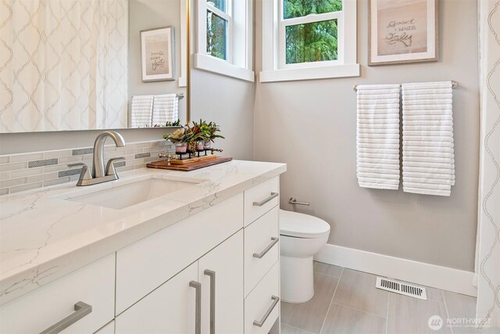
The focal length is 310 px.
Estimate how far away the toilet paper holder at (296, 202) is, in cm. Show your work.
Edges: (289, 199), (309, 205)
Physical size ≈ 17.0 cm
Size in the image = sqrt((309 - 289)^2 + (205 - 199)^2) = 21 px
Distance = focal length * physical size / size in the image = 310 * 17.0 / 21 = 251.0 cm
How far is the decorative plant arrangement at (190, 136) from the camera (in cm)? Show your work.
Edges: (175, 151), (220, 129)
Physical size ≈ 26.6 cm
Size in the image = sqrt((220 - 175)^2 + (151 - 129)^2) = 50 px
Distance = focal length * physical size / size in the image = 310 * 26.6 / 50 = 164.9 cm
